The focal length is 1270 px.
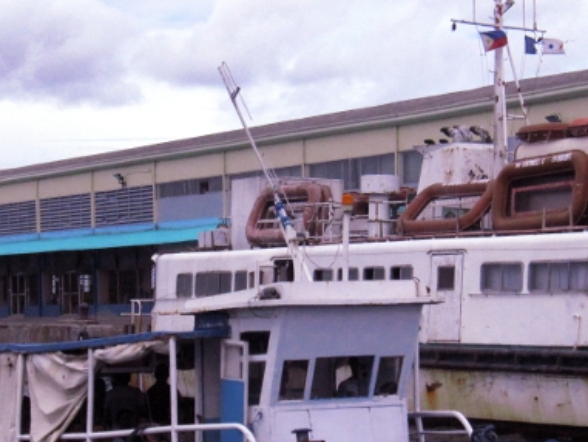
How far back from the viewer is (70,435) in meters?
14.1

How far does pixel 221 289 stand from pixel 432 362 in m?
7.07

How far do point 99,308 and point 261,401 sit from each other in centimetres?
4096

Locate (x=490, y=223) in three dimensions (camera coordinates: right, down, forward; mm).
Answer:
(4199, 52, 27109)

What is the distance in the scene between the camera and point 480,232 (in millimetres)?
25716

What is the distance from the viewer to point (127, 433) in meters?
13.9

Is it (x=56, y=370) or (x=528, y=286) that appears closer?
(x=56, y=370)

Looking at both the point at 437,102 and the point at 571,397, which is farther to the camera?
the point at 437,102

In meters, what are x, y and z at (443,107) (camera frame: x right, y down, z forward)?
(4.87, -3.69, 41.25)

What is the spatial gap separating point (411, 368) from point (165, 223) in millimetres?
35341

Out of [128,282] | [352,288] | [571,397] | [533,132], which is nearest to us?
[352,288]

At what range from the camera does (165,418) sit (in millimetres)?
15465

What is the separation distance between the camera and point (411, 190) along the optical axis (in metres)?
32.2

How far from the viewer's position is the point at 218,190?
47.9m

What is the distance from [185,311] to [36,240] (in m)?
42.2

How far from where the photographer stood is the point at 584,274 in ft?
76.0

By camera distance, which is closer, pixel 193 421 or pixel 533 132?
pixel 193 421

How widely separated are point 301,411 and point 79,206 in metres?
42.1

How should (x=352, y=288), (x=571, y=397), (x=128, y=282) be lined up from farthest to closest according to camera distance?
(x=128, y=282), (x=571, y=397), (x=352, y=288)

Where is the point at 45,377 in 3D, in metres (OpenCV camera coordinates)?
(-2.99, 1.88, 15.18)

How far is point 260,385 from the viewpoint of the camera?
14.1 meters

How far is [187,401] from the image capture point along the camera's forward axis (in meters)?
15.2

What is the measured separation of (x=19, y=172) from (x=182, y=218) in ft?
48.1
